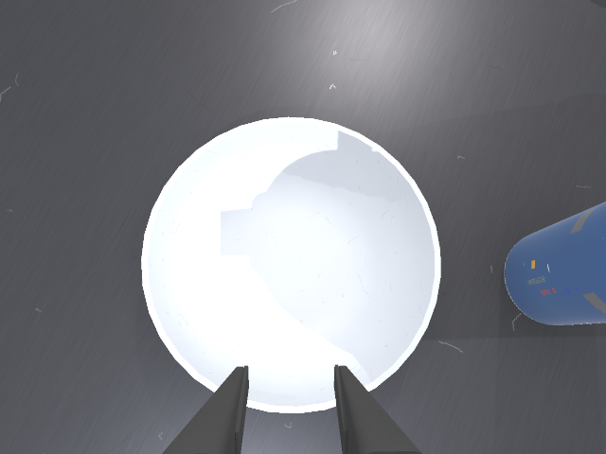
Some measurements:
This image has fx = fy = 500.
Estimate the left/right move needed to align the gripper with the spot at pixel [597, 182]. Give it in cm. A rough figure will do. The lateral offset of the spot at pixel [597, 182] from the gripper fingertips is 18 centimetres right.
Operator question: how far should I jog the arm left/right and up/down to center on the spot at pixel [208, 215]? Give it in cm. A rough figure will do. The sideways and vertical offset from the gripper's axis to the spot at pixel [208, 215] is 5 centimetres left and 1 centimetre up.
What left-right and up-down translation of the end effector aligns it with the spot at pixel [165, 202], leaving depth alone? Give it in cm. A rough figure will do. Lining the jaws up with the spot at pixel [165, 202] requires a translation of 6 centimetres left and 2 centimetres up.
Is the bowl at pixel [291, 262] less than 30 centimetres from where the fingers end? yes
Along the approach direction, how far is the spot at pixel [597, 182] past the fingertips? Give it in cm. A rough figure will do. Measured along the approach axis, the fingertips are short of the spot at pixel [597, 182] by 16 centimetres.
